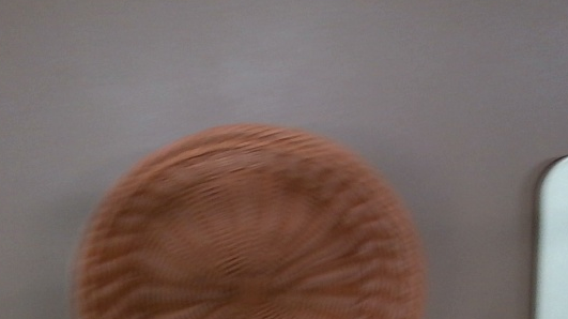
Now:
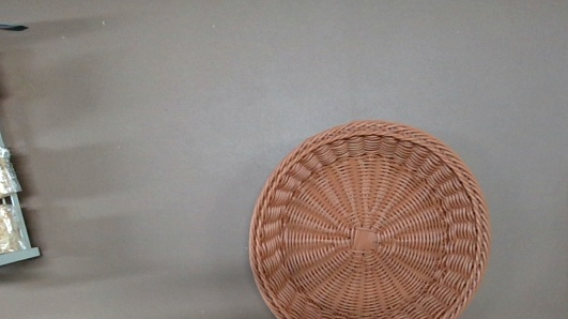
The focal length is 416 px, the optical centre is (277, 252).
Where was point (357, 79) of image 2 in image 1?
[221, 54]
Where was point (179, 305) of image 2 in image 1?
out of view
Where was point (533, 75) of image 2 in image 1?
[469, 41]
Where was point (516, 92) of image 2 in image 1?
[447, 67]
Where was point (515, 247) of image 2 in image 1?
[452, 276]
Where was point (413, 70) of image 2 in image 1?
[302, 37]
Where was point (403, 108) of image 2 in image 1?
[293, 96]
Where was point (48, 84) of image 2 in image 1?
out of view
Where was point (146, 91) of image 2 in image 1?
out of view
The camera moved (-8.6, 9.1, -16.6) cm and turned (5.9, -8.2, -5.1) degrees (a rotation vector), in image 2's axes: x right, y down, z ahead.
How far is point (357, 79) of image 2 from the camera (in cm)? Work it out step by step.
Match in image 1: (221, 54)
Lens distortion: small
Corrected for the turn = (221, 54) rotated by (-5.9, 8.2, 5.1) degrees = (297, 104)
Shift in x = 297 - 357 = -60 px
Pixels from centre = 297 - 277 = 20 px
Depth = (focal length * move right - pixels from centre * move ahead) / shift = (416 * (-8.6) - 20 * (-16.6)) / (-60) = (-3577.6 - (-332)) / (-60) = -3245.6 / (-60) = 54.1 cm
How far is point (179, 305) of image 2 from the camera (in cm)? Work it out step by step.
Match in image 1: out of view, so can't triangulate
Depth ≈ 59.3 cm
